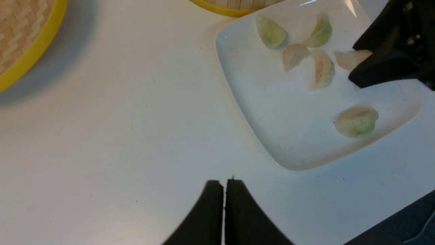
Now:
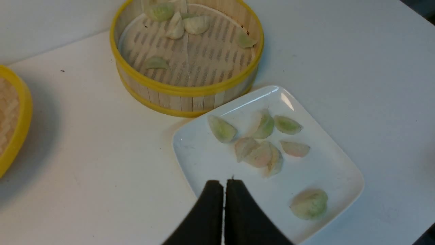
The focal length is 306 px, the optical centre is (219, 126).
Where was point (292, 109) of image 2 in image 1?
[354, 15]
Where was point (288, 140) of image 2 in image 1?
[344, 51]
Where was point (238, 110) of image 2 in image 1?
[290, 12]
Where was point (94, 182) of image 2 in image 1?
[133, 77]
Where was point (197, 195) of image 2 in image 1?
[237, 100]
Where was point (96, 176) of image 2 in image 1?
[135, 70]
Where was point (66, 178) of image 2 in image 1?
[105, 70]
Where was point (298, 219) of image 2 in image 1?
[341, 135]
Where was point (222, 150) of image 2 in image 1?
[268, 56]
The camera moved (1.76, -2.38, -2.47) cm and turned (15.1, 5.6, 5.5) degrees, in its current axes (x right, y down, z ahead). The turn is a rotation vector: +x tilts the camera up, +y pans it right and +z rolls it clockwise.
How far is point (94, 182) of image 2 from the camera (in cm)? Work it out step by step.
Match in image 1: (133, 77)
Lens distortion: small
Without the rotation = (133, 77) rotated by (-15.1, -5.6, -5.5) degrees = (99, 168)
Parallax in y = 168 - 182 = -14 px
Pixels from centre = 168 - 126 = 42 px
Depth = (focal length * move down - pixels from centre * move ahead) / parallax = (306 * (-2.38) - 42 * (-2.47)) / (-14) = (-728.28 - (-103.74)) / (-14) = -624.54 / (-14) = 44.6 cm
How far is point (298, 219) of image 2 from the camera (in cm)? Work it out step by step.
Match in image 1: (341, 135)
Lens distortion: small
Without the rotation = (341, 135) rotated by (-15.1, -5.6, -5.5) degrees = (316, 206)
Parallax in x = 316 - 298 = 18 px
Pixels from centre = 316 - 219 = 97 px
Depth = (focal length * move right - pixels from centre * move ahead) / parallax = (306 * 1.76 - 97 * (-2.47)) / 18 = (538.56 - (-239.59)) / 18 = 778.15 / 18 = 43.2 cm
